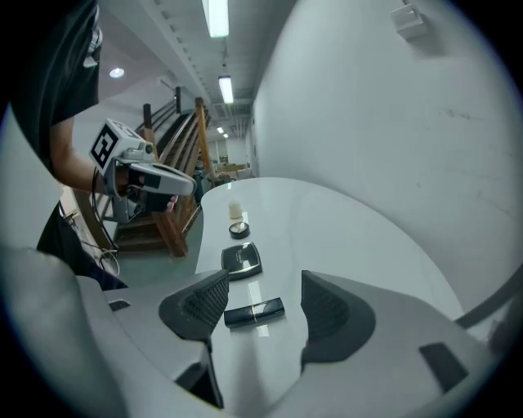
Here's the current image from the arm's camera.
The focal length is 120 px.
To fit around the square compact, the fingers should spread seven centimetres.
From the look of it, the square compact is twenty centimetres from the camera.
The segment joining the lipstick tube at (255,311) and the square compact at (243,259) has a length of nine centimetres.
